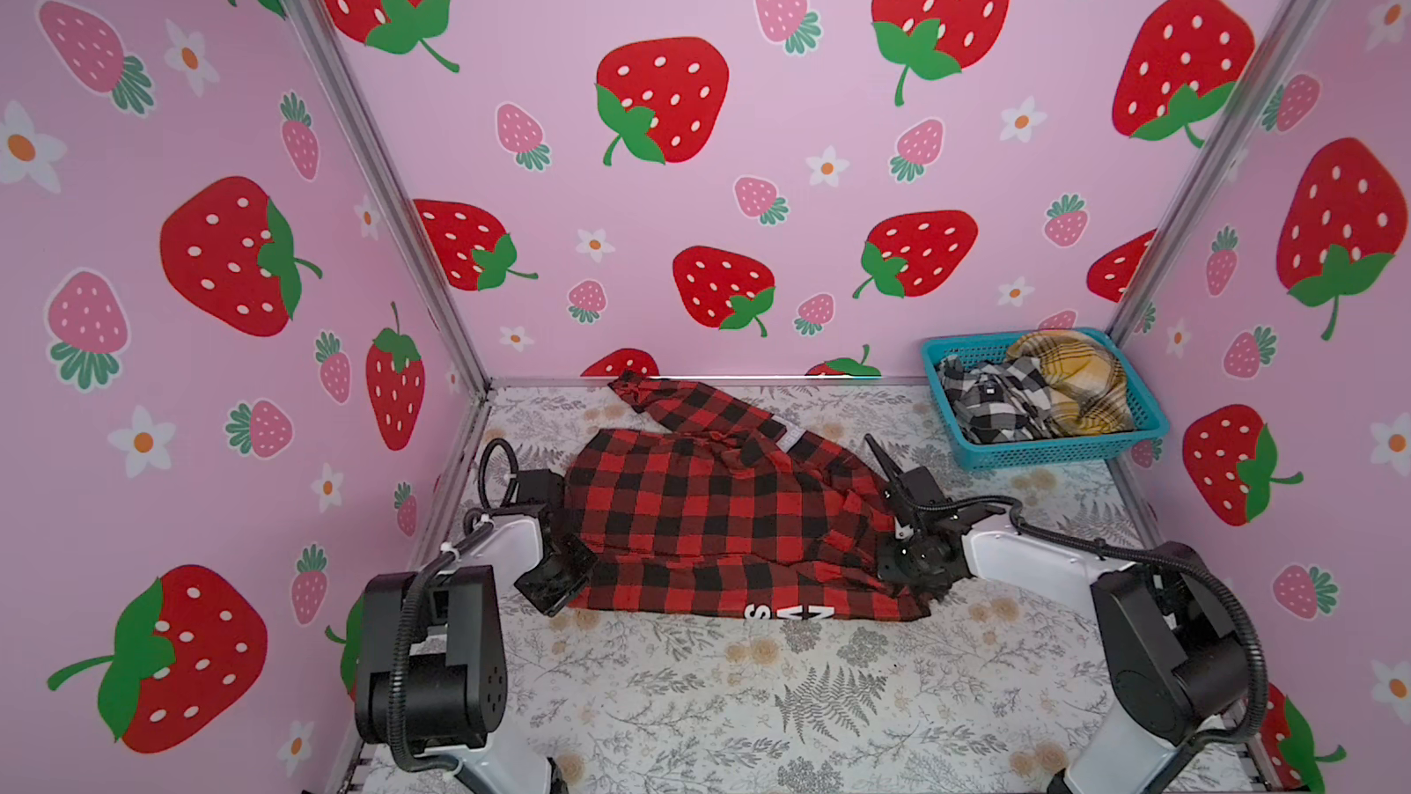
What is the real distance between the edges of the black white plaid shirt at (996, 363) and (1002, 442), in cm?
16.3
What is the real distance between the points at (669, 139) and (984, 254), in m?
0.543
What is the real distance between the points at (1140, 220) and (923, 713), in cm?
83.1
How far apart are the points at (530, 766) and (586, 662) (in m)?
0.255
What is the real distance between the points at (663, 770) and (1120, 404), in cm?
91.3
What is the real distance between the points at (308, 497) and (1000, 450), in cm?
99.0
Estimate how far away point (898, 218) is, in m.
1.023
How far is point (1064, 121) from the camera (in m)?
0.903
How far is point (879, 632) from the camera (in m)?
0.917
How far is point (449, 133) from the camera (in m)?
0.908
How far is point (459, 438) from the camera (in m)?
1.210
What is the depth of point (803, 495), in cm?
104.4
